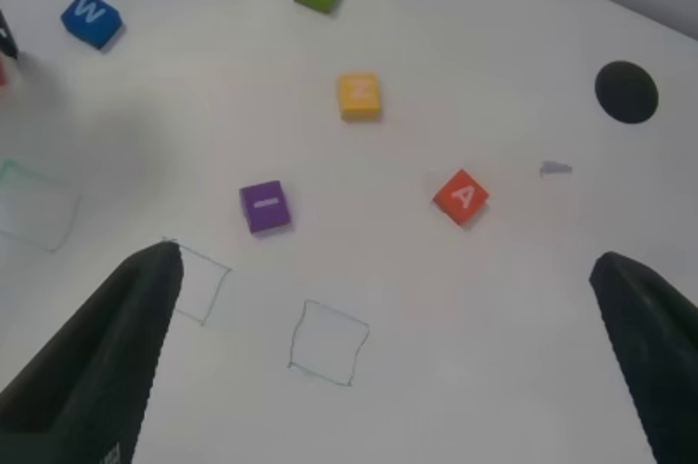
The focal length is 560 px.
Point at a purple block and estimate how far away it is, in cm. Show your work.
Pixel: (262, 196)
Edges: (259, 184), (270, 227)
Apparent size = sqrt((270 - 259)^2 + (227 - 184)^2) = 44 px
Real size ≈ 3.2 cm
Depth = focal length * real size / apparent size = 560 * 3.2 / 44 = 40.7 cm
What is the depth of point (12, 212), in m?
0.386
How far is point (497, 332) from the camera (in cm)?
42.2
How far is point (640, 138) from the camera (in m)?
0.473
